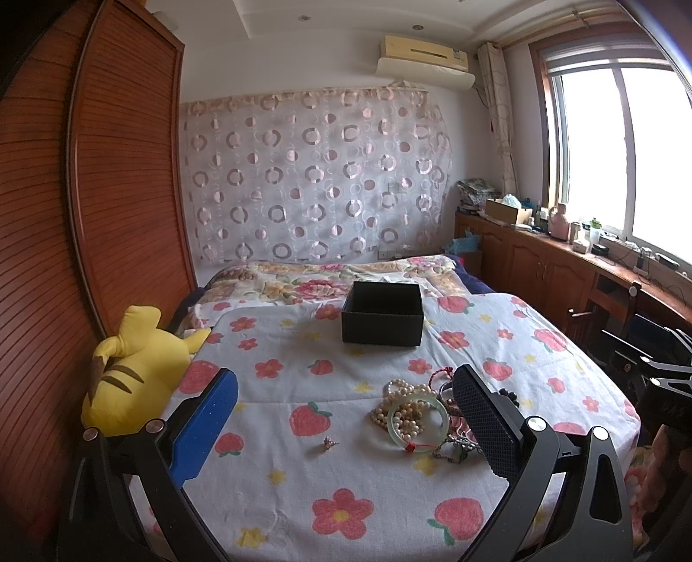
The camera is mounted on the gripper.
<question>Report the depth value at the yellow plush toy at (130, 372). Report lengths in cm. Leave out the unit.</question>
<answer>45.1</answer>
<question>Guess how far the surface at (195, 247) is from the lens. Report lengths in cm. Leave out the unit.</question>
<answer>205.6</answer>
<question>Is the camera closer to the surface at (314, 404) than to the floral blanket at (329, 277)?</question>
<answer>yes</answer>
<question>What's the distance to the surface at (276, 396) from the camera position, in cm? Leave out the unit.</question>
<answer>32.1</answer>
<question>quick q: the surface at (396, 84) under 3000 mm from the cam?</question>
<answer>yes</answer>
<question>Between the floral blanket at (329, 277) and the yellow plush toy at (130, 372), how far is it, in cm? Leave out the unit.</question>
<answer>110.3</answer>
